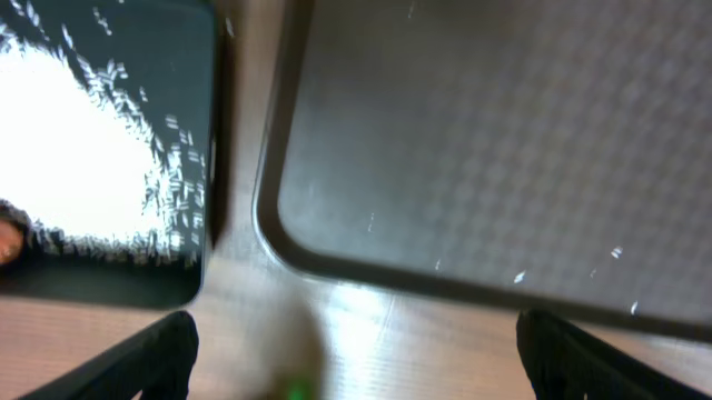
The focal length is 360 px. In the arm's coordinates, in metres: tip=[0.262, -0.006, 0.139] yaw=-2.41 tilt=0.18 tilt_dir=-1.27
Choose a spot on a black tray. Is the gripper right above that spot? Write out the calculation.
Black tray: at (487, 139)
Where the gripper would land: (340, 186)
Gap right in the image ~ 0.097 m
Gap up in the image ~ 0.031 m
Image right, in the arm's axes = (cos(yaw), sin(yaw)) = (cos(-2.41), sin(-2.41)) = (-0.744, -0.668)
Image up, in the arm's axes = (-sin(yaw), cos(yaw)) = (0.668, -0.744)
Move = gap right * image right + gap up * image up = 0.097 * (-0.744, -0.668) + 0.031 * (0.668, -0.744) = (-0.051, -0.088) m
Goal = tip + move = (0.262, -0.006) + (-0.051, -0.088) = (0.211, -0.094) m
Distance to move = sqrt((-0.051)**2 + (-0.088)**2) = 0.102 m
Lined up (within 0.02 m)? 0.102 >= 0.02, so no
